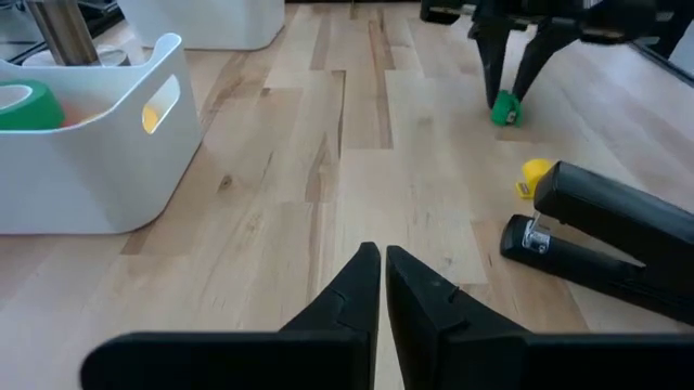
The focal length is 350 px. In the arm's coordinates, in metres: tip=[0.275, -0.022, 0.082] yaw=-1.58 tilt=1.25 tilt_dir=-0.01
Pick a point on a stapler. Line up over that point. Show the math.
Stapler: at (630, 220)
Spot straight below the gripper: (370, 377)
Offset right in the picture ≈ 0.125 m
Offset up in the picture ≈ 0.051 m
Picture right, in the arm's axes = (cos(yaw), sin(yaw)) = (cos(-1.58), sin(-1.58)) = (-0.009, -1.000)
Picture up, in the arm's axes = (-sin(yaw), cos(yaw)) = (1.000, -0.009)
Move = offset right · picture right + offset up · picture up = 0.125 · (-0.009, -1.000) + 0.051 · (1.000, -0.009) = (0.050, -0.125) m
Goal = tip + move = (0.275, -0.022) + (0.050, -0.125) = (0.325, -0.147) m
Distance to move = √(0.050² + (-0.125)²) = 0.135 m
Lined up to begin with (within 0.02 m)? 0.135 ≥ 0.02, so no
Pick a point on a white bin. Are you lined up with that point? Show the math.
White bin: at (90, 173)
Spot straight below the gripper: (370, 377)
Offset right in the picture ≈ -0.149 m
Offset up in the picture ≈ 0.080 m
Picture right, in the arm's axes = (cos(yaw), sin(yaw)) = (cos(-1.58), sin(-1.58)) = (-0.009, -1.000)
Picture up, in the arm's axes = (-sin(yaw), cos(yaw)) = (1.000, -0.009)
Move = offset right · picture right + offset up · picture up = -0.149 · (-0.009, -1.000) + 0.080 · (1.000, -0.009) = (0.081, 0.148) m
Goal = tip + move = (0.275, -0.022) + (0.081, 0.148) = (0.356, 0.126) m
Distance to move = √(0.081² + 0.148²) = 0.169 m
Lined up (within 0.02 m)? 0.169 ≥ 0.02, so no
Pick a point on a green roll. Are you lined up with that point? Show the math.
Green roll: at (29, 104)
Spot straight below the gripper: (370, 377)
Offset right in the picture ≈ -0.236 m
Offset up in the picture ≈ 0.158 m
Picture right, in the arm's axes = (cos(yaw), sin(yaw)) = (cos(-1.58), sin(-1.58)) = (-0.009, -1.000)
Picture up, in the arm's axes = (-sin(yaw), cos(yaw)) = (1.000, -0.009)
Move = offset right · picture right + offset up · picture up = -0.236 · (-0.009, -1.000) + 0.158 · (1.000, -0.009) = (0.160, 0.235) m
Goal = tip + move = (0.275, -0.022) + (0.160, 0.235) = (0.435, 0.213) m
Distance to move = √(0.160² + 0.235²) = 0.284 m
Lined up (within 0.02 m)? 0.284 ≥ 0.02, so no
